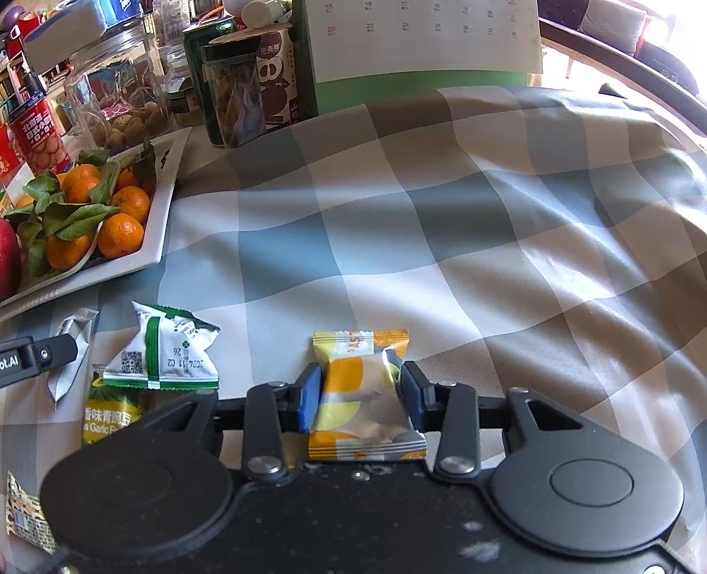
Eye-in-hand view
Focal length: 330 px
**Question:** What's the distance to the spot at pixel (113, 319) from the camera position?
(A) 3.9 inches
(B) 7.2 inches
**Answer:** B

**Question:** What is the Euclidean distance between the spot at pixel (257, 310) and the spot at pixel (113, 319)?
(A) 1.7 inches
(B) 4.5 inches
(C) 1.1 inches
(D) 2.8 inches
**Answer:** B

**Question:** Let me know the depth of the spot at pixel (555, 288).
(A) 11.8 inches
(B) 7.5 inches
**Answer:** B

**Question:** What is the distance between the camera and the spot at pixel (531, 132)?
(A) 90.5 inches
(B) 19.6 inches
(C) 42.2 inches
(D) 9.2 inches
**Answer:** D

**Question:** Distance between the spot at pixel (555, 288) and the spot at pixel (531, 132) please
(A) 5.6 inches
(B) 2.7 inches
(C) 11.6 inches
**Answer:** A

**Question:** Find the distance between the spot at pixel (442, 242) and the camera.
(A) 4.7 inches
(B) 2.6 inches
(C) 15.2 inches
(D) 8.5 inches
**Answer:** D

